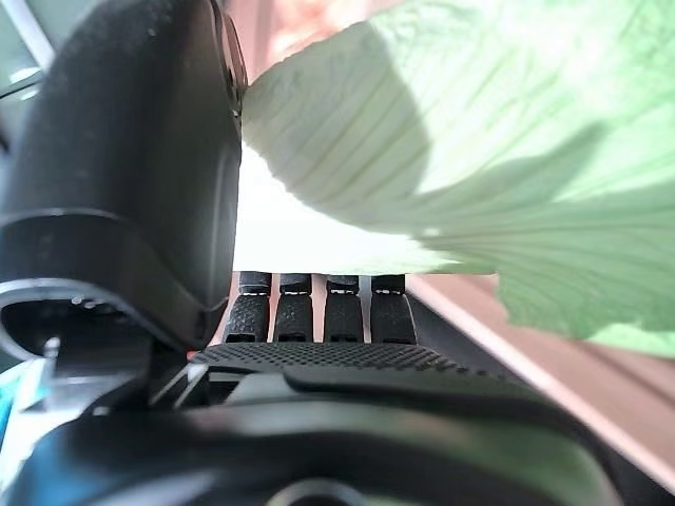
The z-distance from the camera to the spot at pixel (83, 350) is 4.4 cm.
